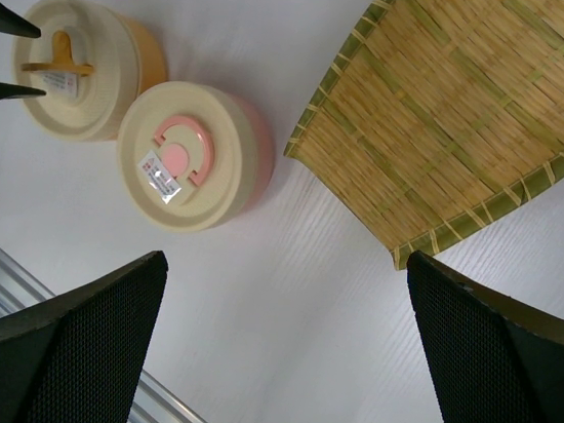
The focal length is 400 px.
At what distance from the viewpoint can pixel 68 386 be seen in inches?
3.41

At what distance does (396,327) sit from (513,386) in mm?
262

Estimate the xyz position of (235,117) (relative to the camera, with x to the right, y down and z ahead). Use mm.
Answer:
(-34, -68, 291)

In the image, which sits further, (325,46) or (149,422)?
(149,422)

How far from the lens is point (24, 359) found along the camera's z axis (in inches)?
2.85

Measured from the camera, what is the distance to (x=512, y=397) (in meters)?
0.079

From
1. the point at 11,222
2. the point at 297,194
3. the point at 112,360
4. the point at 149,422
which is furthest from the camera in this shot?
the point at 11,222

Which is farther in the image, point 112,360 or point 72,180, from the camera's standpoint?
point 72,180

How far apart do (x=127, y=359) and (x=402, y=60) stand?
261mm

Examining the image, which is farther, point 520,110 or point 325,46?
point 325,46

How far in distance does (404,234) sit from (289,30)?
0.187 meters

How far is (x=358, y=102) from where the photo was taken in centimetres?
29.2

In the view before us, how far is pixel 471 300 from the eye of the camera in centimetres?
9.7

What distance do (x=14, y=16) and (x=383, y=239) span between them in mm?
303

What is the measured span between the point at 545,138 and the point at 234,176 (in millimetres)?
211

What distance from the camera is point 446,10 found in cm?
26.8

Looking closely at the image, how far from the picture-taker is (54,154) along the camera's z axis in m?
0.438

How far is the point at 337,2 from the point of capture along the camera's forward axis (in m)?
0.306

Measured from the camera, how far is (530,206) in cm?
27.9

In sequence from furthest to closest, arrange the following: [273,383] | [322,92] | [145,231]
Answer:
[145,231] → [273,383] → [322,92]

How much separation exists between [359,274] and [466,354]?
0.770 ft

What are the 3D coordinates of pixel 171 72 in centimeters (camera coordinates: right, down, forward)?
(-10.1, -12.8, 36.9)

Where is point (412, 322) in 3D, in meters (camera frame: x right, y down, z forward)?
(0.106, 0.090, 0.324)
